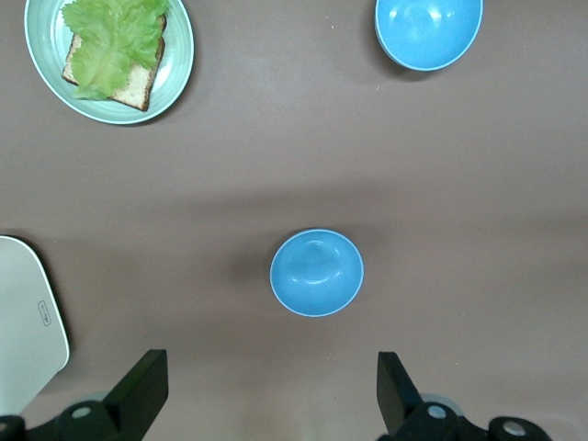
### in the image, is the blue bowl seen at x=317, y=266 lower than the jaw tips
No.

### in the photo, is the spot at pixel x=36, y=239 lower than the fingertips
No.

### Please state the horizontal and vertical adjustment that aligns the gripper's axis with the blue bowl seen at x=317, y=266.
Right by 4.2 cm; down by 3.8 cm.

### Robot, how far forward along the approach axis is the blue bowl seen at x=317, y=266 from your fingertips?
Roughly 38.9 cm.

